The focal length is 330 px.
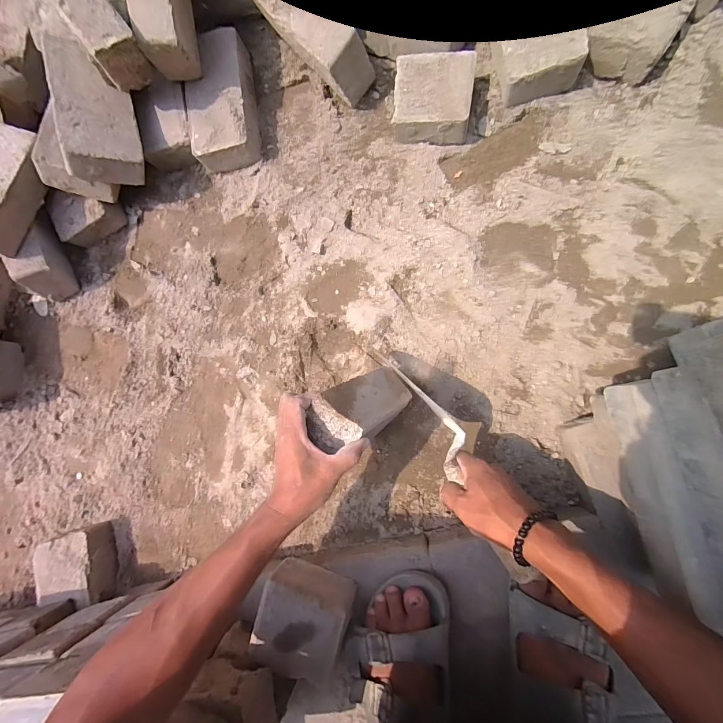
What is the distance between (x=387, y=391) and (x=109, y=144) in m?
0.564

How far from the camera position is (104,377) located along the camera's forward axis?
2.089ft

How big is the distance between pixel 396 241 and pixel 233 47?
419 mm

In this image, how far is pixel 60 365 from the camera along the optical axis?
65.1 cm

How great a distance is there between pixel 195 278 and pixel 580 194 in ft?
2.130

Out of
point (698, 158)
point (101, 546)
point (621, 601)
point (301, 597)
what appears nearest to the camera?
point (621, 601)

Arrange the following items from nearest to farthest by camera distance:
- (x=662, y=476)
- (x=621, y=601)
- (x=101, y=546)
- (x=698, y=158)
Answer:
(x=621, y=601) → (x=662, y=476) → (x=698, y=158) → (x=101, y=546)

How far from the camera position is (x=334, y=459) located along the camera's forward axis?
1.151 ft

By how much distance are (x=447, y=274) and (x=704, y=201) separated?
0.351 m

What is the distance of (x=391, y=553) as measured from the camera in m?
0.443

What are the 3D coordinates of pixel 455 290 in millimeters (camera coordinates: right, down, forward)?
(146, -110, 518)

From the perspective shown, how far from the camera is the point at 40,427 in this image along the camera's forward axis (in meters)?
0.636

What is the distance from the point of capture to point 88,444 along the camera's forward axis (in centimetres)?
62.6

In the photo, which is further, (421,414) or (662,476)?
(421,414)

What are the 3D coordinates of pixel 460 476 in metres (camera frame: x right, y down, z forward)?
(0.115, 0.134, 0.390)

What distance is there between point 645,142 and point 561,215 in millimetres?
145

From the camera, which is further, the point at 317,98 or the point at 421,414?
the point at 317,98

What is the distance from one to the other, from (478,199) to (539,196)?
0.087m

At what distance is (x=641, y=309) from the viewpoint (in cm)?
46.6

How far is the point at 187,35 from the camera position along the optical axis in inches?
20.05

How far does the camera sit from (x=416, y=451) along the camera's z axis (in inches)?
19.80

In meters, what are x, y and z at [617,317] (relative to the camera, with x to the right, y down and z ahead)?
(0.361, -0.062, 0.472)

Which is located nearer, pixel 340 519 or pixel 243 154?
pixel 340 519
